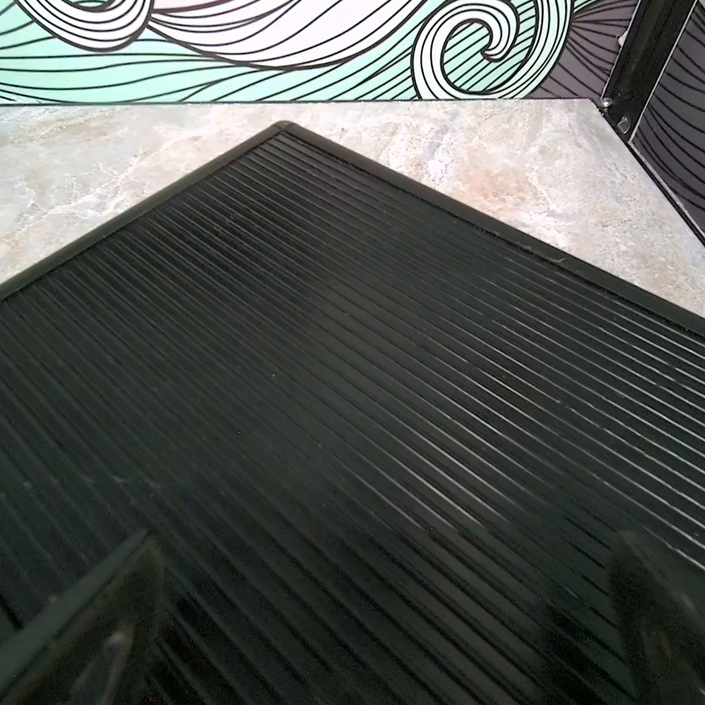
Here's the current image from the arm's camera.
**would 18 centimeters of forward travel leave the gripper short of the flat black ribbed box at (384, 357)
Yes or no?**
No

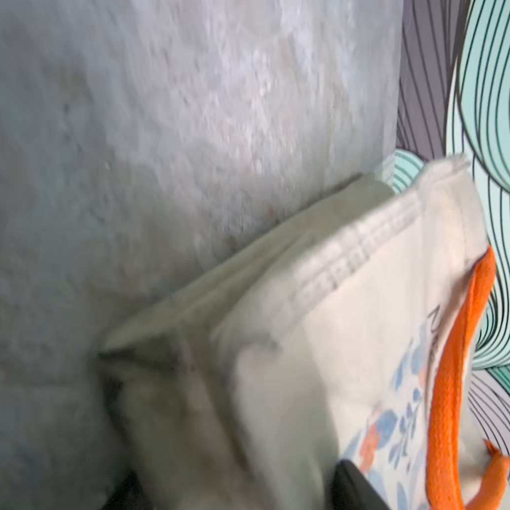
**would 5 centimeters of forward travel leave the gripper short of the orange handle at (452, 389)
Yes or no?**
Yes

